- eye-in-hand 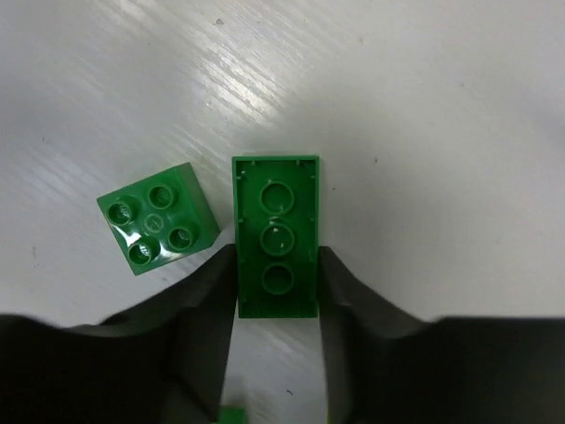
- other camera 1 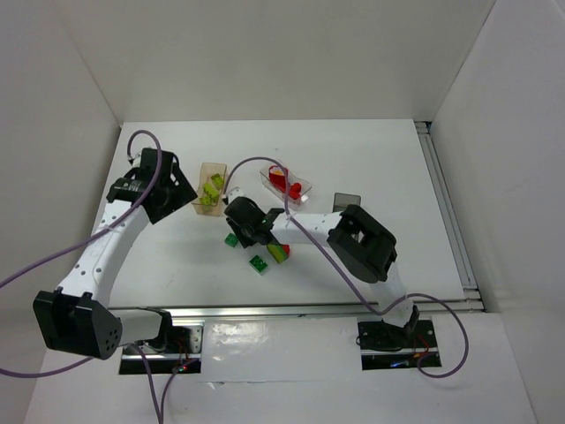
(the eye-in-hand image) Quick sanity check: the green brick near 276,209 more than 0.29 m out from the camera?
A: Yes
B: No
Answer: B
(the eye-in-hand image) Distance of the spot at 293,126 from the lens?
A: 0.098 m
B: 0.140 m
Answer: B
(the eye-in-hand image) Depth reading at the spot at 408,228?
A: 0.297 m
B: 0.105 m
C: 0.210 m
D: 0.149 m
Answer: D
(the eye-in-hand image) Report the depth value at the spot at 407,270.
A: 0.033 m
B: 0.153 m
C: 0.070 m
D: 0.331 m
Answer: B
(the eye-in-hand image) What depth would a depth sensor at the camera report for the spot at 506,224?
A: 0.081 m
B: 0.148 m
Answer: B
